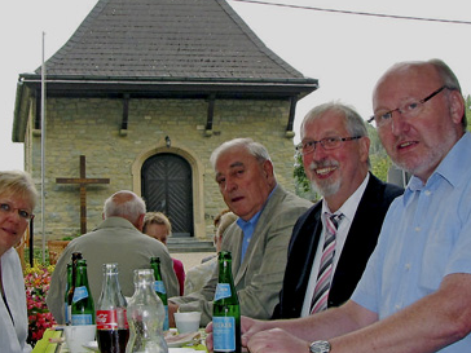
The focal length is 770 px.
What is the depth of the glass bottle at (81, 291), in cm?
353.7
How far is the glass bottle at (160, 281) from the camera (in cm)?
412.9
